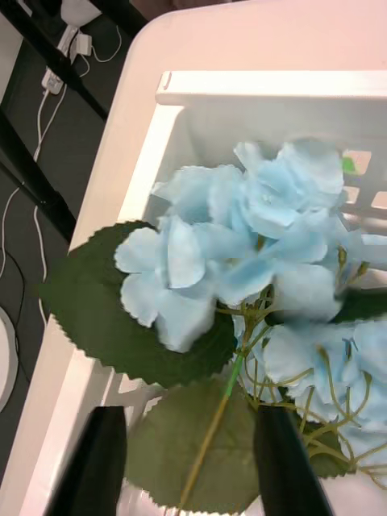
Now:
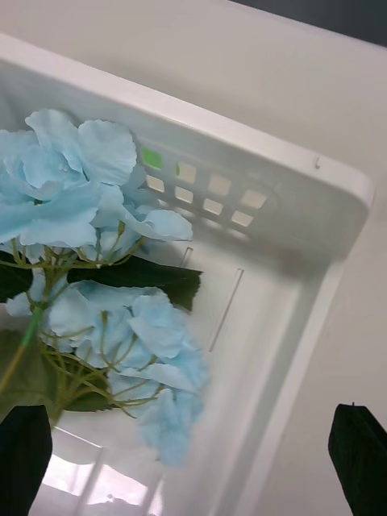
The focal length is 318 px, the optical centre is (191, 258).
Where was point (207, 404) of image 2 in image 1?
out of view
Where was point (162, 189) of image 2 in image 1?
[354, 200]
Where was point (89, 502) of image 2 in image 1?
out of view
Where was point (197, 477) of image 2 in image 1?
out of view
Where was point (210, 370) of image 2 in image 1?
out of view
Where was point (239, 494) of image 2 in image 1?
out of view
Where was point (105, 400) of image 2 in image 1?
[337, 463]
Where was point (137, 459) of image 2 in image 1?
out of view
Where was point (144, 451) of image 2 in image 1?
out of view
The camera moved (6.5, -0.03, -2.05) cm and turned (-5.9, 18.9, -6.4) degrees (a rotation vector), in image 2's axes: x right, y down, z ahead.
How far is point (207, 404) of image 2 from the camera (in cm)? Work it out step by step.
Same point in image 1: out of view, so can't triangulate
Estimated depth ~ 26.0 cm
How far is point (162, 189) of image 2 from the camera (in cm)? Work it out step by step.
Same point in image 1: (354, 200)
Lens distortion: small
Corrected for the turn = (354, 200) rotated by (5.9, -18.9, 6.4) degrees = (246, 185)
Disparity in x = 246 - 162 = 84 px
Pixels from centre = 246 - 191 = 55 px
Depth = (focal length * move right - pixels from centre * move ahead) / disparity = (318 * 6.5 - 55 * (-2.05)) / 84 = (2067 - (-112.75)) / 84 = 2179.75 / 84 = 25.9 cm
